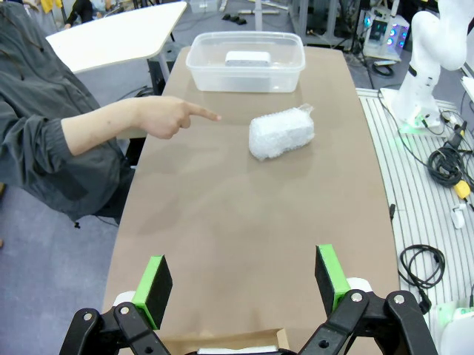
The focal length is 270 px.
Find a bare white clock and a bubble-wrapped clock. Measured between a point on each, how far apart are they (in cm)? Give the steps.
Bare white clock: at (247, 58), depth ≈ 72.8 cm
Bubble-wrapped clock: at (281, 133), depth ≈ 57.2 cm
Gap across the image ≈ 26.2 cm
Depth gap = 72.8 - 57.2 = 15.6 cm
Distance = √(gap across the image² + depth gap²) = √(26.2² + 15.6²) = 30.5 cm
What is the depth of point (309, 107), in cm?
62.8
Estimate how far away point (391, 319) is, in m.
0.080
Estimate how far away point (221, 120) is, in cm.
70.0
